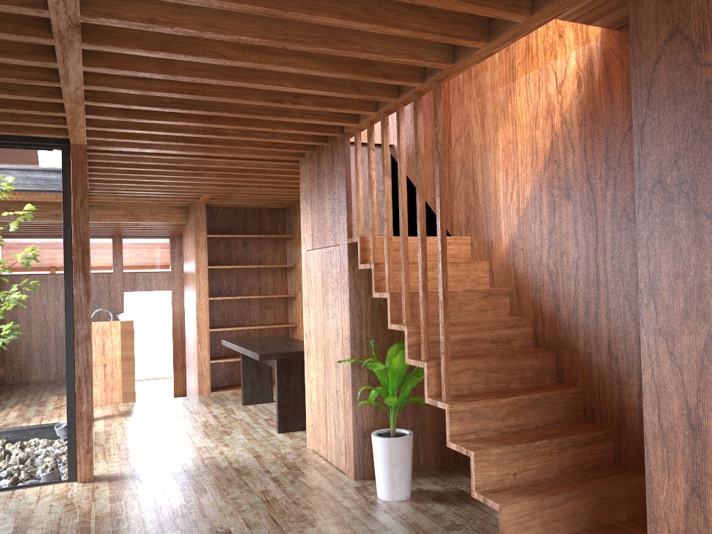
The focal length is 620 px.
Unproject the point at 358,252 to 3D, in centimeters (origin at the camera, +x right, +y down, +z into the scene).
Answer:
(-5, -12, 391)

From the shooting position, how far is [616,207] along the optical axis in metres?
3.04

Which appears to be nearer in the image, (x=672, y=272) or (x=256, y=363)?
(x=672, y=272)

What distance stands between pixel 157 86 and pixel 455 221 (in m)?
2.20

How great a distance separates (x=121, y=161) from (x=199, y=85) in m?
1.91

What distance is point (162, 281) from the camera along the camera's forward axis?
9.59 m

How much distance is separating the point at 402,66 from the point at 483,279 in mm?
1552

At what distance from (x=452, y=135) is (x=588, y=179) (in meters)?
1.41

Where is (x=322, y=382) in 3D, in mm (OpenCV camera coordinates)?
(-325, 828, 4578)

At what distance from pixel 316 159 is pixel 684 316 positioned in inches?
129

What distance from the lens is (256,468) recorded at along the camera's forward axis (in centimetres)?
438

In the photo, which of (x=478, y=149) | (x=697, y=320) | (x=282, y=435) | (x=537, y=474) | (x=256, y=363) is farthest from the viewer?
(x=256, y=363)

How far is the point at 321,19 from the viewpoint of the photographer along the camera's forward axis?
2.31m

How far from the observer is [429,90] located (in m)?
3.22

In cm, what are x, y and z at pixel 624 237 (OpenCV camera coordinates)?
(126, -16, 300)

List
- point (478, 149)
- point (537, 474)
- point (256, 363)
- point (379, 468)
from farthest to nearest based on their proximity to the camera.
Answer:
point (256, 363), point (478, 149), point (379, 468), point (537, 474)

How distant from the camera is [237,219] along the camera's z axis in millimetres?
7958

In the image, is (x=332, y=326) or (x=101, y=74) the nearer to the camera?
(x=101, y=74)

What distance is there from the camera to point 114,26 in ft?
8.27

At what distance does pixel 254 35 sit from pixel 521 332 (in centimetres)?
222

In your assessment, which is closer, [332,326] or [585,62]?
[585,62]

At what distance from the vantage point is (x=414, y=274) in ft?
12.5

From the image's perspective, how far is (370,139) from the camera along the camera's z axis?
12.5 ft
